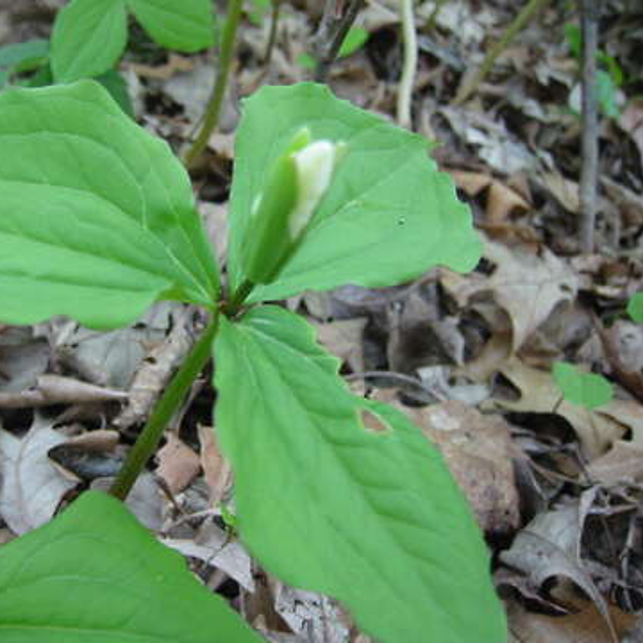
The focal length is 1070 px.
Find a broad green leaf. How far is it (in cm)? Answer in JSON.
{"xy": [359, 200], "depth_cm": 35.4}
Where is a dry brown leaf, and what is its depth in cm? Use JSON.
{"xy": [577, 417], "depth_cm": 49.3}
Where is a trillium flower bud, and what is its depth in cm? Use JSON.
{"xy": [288, 204], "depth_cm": 28.9}
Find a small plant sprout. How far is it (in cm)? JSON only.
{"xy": [583, 386], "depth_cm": 46.5}
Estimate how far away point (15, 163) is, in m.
0.317
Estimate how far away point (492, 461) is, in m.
0.445
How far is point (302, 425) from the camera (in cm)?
30.4
